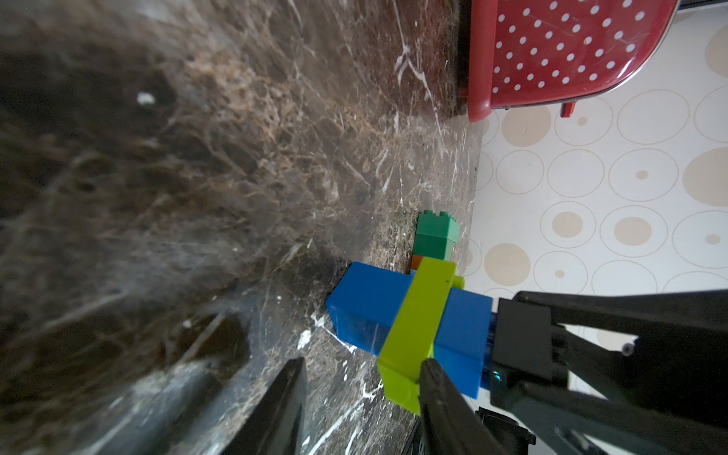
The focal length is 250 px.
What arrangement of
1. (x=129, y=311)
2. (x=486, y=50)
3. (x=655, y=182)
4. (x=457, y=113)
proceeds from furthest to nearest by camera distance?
1. (x=655, y=182)
2. (x=457, y=113)
3. (x=486, y=50)
4. (x=129, y=311)

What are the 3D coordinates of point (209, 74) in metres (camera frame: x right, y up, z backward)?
(-0.044, 0.041, -0.073)

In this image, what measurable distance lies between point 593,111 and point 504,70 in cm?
45.7

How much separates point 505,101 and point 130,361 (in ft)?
1.316

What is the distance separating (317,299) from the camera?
0.130 metres

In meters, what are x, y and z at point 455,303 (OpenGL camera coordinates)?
(0.044, -0.033, -0.117)

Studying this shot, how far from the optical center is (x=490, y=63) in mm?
308

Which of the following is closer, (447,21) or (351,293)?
(351,293)

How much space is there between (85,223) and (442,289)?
12.4 centimetres

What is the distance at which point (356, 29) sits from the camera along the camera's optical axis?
5.19 inches

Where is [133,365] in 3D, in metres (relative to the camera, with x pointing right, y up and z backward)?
(-0.059, -0.033, -0.066)

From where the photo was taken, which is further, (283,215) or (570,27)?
(570,27)

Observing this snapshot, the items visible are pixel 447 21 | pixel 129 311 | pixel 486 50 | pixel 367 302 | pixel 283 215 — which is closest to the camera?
pixel 129 311

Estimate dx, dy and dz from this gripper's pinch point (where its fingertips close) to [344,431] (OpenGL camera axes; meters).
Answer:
(-0.011, -0.081, -0.080)

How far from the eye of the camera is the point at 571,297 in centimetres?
11.1

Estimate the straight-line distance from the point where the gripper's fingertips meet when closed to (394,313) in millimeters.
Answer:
34

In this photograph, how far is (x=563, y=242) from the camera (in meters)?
0.613

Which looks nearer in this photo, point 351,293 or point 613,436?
point 613,436

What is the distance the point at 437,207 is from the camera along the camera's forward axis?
1.062 ft

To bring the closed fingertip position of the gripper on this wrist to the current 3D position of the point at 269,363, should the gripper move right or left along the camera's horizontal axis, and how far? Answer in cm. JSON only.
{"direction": "left", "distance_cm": 3.8}

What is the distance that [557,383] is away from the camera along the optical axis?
0.090 meters

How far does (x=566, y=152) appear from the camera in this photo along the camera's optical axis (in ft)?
1.992

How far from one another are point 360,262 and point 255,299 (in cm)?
6.9

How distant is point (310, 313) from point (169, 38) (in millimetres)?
108

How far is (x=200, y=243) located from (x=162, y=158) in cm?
2.4

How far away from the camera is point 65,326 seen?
54 mm

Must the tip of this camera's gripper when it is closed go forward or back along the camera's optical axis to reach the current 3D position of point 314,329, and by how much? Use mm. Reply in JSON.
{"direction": "forward", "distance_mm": 37}
